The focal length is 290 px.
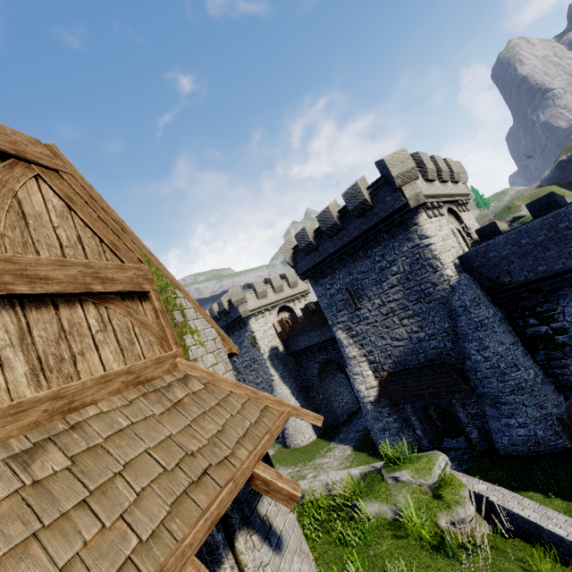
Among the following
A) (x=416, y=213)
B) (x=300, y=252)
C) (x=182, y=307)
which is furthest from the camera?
(x=300, y=252)

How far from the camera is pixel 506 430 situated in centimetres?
1455

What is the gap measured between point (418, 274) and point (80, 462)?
1745 centimetres

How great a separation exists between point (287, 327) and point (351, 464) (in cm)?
1342

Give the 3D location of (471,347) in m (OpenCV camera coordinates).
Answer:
(9.88, 3.26, 15.23)

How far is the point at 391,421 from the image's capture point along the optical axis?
19.9 meters

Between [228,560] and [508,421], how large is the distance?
16945mm

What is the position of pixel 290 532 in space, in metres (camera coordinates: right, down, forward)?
(0.07, 3.49, 4.05)

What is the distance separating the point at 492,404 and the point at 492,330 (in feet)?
13.3

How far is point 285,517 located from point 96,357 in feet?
11.3

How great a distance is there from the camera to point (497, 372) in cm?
1433

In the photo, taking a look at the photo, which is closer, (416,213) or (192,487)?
(192,487)

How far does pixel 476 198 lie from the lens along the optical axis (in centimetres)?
7569

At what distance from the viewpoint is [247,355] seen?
106ft

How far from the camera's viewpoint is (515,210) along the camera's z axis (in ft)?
225

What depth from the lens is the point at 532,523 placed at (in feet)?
20.4

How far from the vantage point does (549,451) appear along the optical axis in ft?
43.7

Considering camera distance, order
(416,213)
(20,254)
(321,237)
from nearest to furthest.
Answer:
(20,254) → (416,213) → (321,237)

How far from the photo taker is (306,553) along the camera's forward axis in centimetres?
412

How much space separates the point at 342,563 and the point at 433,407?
63.4ft

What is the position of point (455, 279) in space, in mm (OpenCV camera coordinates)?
(9197, -364, 15531)

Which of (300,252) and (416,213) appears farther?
(300,252)
